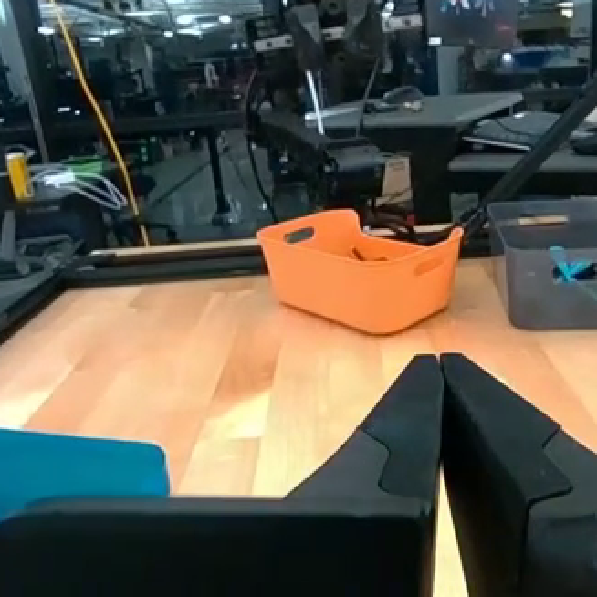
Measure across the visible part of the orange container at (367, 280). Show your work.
Physical size ≈ 19.8 cm
Edges: (265, 255), (452, 287)
Size in the image = √((452 − 265)² + (287 − 255)²) = 190 px
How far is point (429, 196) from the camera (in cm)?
112.6
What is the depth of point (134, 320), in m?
0.638
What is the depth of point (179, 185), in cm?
358.6
